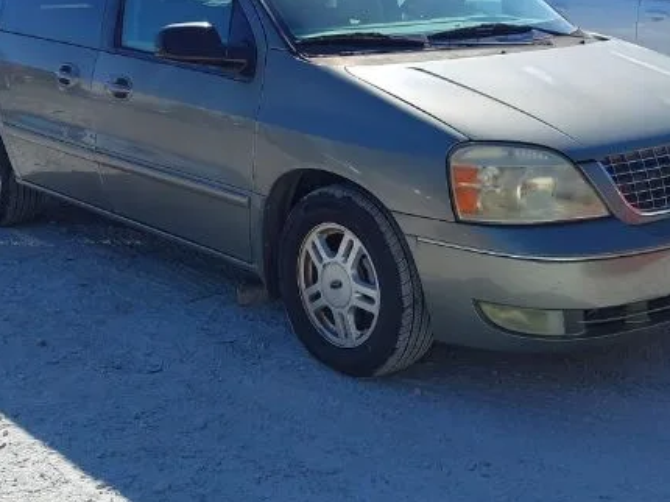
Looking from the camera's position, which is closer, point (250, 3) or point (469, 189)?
point (469, 189)

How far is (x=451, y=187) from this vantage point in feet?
12.3

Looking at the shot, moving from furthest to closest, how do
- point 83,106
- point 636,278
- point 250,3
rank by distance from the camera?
point 83,106 → point 250,3 → point 636,278

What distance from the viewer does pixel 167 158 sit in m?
4.90

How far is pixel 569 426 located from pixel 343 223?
1.08 m

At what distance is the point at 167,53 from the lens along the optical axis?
14.7 feet

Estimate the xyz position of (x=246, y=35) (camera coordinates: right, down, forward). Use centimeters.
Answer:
(-36, -89, 450)

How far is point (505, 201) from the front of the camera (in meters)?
3.73

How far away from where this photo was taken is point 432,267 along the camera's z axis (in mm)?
3852

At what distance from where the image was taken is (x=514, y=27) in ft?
16.0

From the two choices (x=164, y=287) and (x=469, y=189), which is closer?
(x=469, y=189)

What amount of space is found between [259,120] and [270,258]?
1.86 feet

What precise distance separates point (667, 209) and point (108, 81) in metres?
2.68

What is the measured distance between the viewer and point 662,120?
3.98 metres

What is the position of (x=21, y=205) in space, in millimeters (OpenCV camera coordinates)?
(-1844, -273, 6519)

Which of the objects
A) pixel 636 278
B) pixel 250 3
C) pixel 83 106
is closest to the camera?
pixel 636 278

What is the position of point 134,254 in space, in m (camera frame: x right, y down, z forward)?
(-1.08, 0.02, 6.01)

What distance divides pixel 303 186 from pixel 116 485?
1398 mm

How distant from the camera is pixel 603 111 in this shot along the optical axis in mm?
3959

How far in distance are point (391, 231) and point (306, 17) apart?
1093mm

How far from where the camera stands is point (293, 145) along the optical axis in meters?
4.23

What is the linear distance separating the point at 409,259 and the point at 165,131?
58.4 inches

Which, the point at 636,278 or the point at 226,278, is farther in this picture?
the point at 226,278
